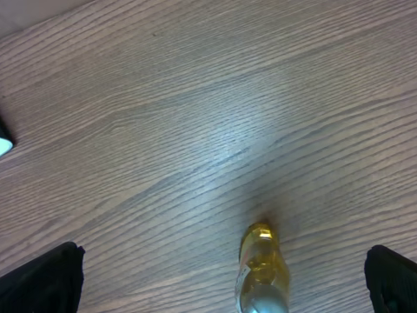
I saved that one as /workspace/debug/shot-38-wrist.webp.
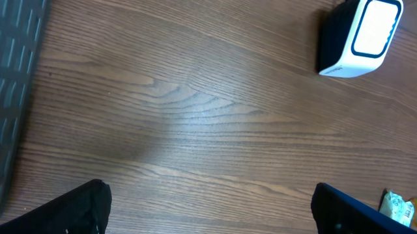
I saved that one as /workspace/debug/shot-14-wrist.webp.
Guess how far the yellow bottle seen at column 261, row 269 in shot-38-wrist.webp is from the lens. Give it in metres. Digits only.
0.206

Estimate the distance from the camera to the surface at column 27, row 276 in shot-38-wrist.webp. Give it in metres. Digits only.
0.072

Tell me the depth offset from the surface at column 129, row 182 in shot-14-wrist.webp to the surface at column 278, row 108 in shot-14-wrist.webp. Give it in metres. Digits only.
0.067

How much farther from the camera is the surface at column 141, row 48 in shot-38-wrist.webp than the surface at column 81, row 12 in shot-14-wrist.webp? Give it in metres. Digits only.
0.089

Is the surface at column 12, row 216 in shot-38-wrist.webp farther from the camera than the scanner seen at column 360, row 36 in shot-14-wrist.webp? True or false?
True

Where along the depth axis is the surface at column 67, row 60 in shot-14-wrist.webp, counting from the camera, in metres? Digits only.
0.276

